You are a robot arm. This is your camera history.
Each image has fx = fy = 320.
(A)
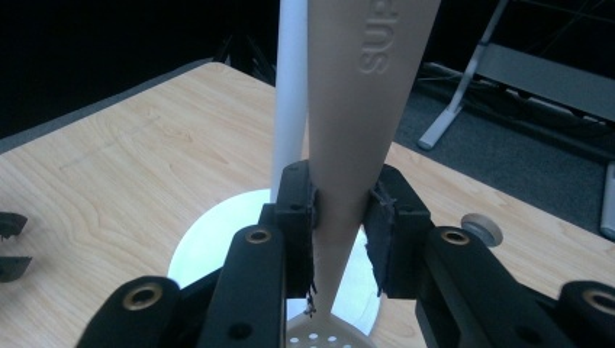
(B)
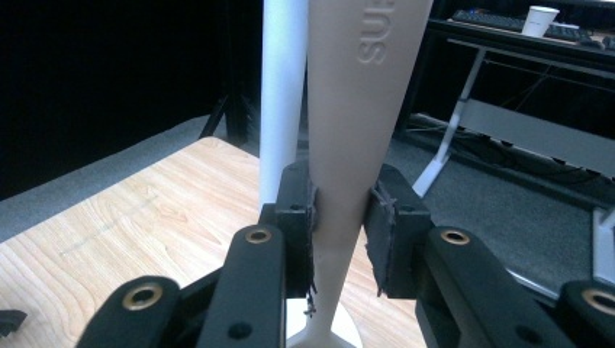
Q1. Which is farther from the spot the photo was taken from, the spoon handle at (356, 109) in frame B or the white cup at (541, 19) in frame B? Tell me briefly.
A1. The farther one is the white cup.

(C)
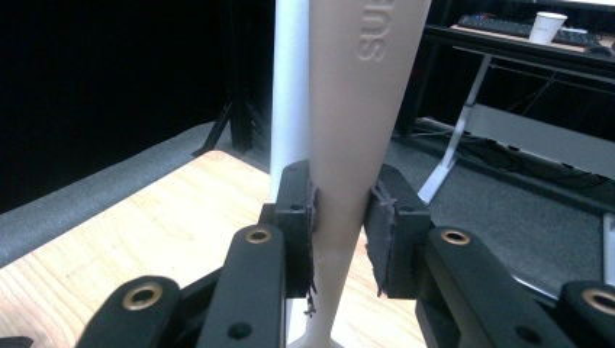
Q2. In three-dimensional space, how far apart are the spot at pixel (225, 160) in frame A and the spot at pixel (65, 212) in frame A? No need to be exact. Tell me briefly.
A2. Best guess: 19 cm.

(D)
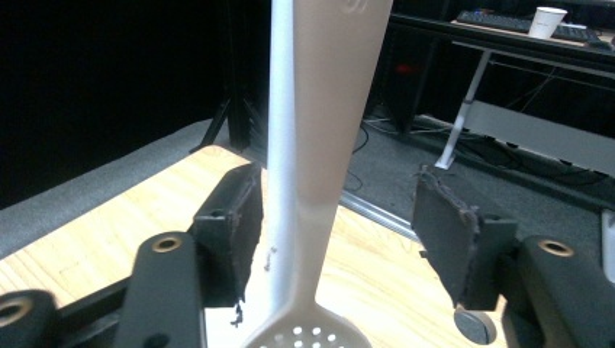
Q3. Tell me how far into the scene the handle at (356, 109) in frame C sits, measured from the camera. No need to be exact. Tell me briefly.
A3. Looks like 7 cm.

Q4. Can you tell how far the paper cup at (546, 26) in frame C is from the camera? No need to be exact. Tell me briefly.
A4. It's about 87 cm away.

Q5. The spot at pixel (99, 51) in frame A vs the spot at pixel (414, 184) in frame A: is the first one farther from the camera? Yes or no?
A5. yes

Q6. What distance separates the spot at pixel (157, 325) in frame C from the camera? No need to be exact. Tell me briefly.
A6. About 5 cm from the camera.

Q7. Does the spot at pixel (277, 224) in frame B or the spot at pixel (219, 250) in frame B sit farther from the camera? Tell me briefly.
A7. The spot at pixel (219, 250) in frame B, I'd say.

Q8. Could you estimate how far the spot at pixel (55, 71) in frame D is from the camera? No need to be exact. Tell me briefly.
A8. 107 cm.

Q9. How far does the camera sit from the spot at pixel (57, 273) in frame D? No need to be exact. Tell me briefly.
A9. I'd say 41 cm.

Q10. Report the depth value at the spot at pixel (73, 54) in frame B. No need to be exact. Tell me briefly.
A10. 110 cm, roughly.

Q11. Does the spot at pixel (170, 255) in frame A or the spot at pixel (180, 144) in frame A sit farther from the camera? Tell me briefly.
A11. The farther one is the spot at pixel (180, 144) in frame A.

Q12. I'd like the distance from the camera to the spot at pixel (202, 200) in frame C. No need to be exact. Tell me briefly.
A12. The spot at pixel (202, 200) in frame C sits about 55 cm away.

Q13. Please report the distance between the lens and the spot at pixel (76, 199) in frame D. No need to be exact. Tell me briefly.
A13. 124 cm.

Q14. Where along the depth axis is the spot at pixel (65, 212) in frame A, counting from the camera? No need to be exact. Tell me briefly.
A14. The depth is 36 cm.

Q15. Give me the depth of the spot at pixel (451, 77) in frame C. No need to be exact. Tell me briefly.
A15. Looks like 177 cm.

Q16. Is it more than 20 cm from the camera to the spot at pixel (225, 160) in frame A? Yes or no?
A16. yes

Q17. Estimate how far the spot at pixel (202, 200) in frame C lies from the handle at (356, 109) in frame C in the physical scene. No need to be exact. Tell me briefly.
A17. 52 cm or so.

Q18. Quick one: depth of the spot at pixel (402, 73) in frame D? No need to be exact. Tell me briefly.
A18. Somewhere near 171 cm.

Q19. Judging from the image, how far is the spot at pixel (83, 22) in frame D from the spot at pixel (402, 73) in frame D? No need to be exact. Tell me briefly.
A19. It's about 144 cm.

